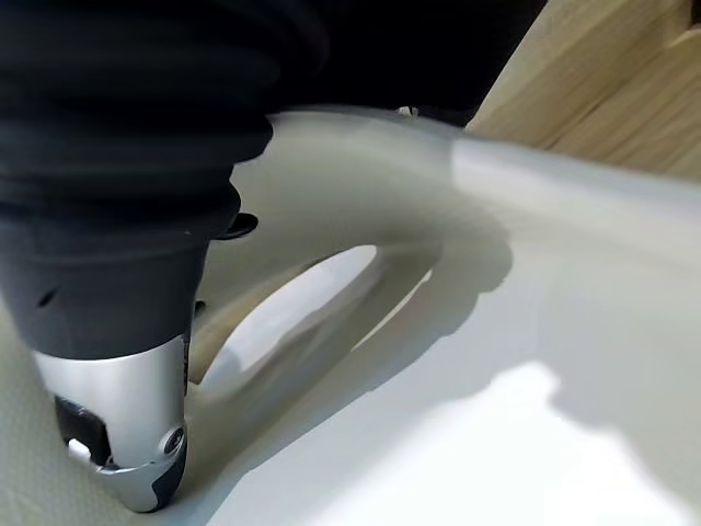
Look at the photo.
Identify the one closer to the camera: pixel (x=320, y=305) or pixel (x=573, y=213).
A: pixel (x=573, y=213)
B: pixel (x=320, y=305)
A
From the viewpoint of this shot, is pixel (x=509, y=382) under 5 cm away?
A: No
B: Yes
A
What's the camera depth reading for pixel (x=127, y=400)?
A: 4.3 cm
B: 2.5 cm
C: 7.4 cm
C
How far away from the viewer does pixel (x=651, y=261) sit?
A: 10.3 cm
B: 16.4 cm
A
